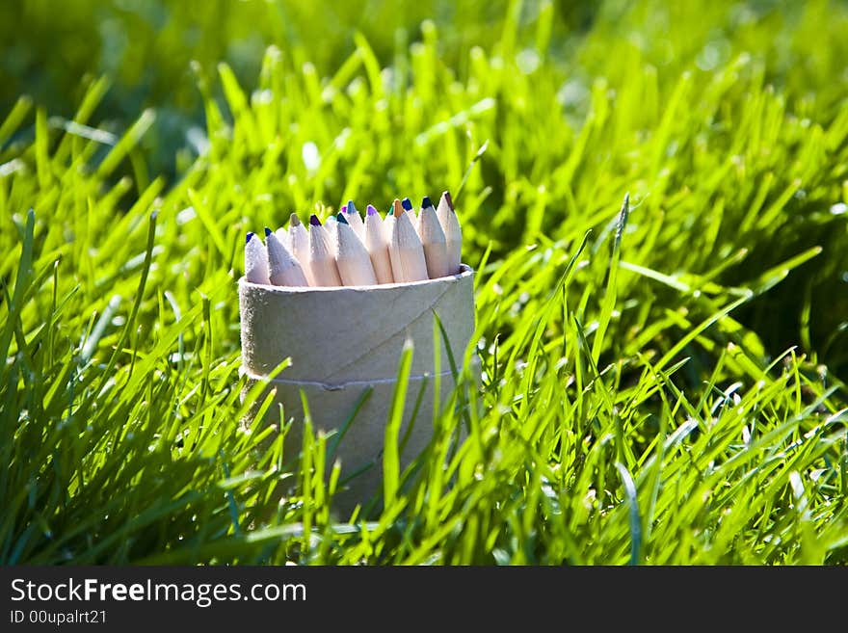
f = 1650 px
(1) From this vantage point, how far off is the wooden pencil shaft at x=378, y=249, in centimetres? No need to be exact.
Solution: 37
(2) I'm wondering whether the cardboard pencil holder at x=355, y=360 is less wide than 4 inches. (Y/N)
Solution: Y
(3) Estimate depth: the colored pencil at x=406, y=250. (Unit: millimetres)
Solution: 363
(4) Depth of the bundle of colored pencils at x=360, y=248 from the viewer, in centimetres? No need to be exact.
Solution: 36
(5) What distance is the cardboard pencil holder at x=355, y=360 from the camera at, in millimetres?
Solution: 359
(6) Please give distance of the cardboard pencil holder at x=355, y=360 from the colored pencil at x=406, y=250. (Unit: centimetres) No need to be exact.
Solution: 3
